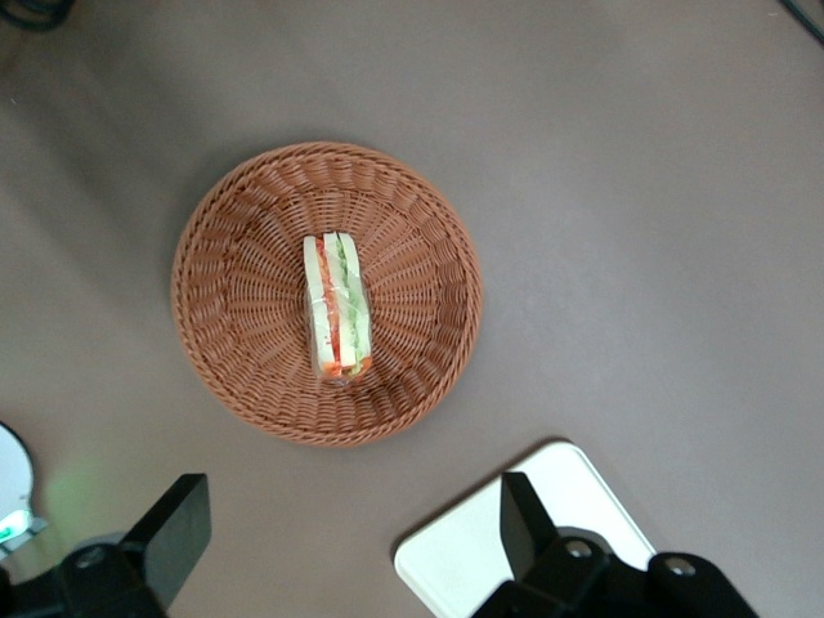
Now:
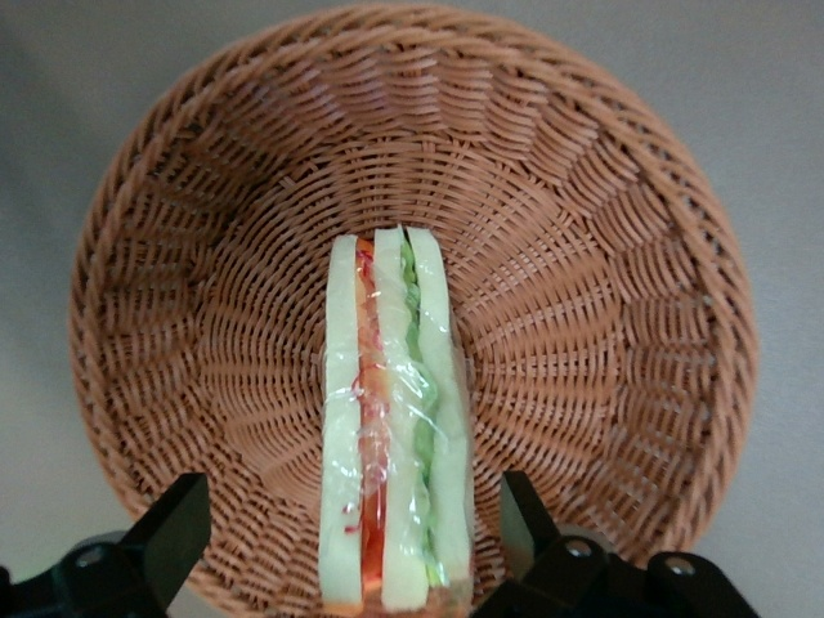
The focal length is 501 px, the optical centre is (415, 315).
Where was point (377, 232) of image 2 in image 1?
[325, 235]
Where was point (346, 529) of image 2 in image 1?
[326, 343]
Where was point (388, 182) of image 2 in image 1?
[328, 211]
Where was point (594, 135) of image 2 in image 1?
[416, 197]
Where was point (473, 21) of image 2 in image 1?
[366, 152]
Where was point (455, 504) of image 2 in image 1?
[364, 336]
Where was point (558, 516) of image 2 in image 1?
[412, 370]
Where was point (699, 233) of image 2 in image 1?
[456, 237]
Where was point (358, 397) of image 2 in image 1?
[324, 301]
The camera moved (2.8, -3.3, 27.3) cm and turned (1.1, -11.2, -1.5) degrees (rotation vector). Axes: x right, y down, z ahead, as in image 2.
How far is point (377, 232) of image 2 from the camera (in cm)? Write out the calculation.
In image 1: (325, 235)
Lens distortion: small
Corrected for the turn = (325, 235) rotated by (-1.1, 11.2, 1.5) degrees = (426, 245)
Disparity in x = 426 - 377 = 49 px
Pixels from centre = 426 - 415 = 11 px
Depth = (focal length · move right - pixels from centre · move ahead) / disparity = (501 · 2.8 - 11 · 27.3) / 49 = (1402.8 - 300.3) / 49 = 1102.5 / 49 = 22.5 cm
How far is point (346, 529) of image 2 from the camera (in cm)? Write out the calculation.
In image 1: (326, 343)
Lens distortion: small
Corrected for the turn = (326, 343) rotated by (-1.1, 11.2, 1.5) degrees = (424, 351)
Disparity in y = 351 - 529 = -178 px
Pixels from centre = 351 - 315 = 36 px
Depth = (focal length · move down - pixels from centre · move ahead) / disparity = (501 · (-3.3) - 36 · 27.3) / (-178) = (-1653.3 - 982.8) / (-178) = -2636.1 / (-178) = 14.8 cm
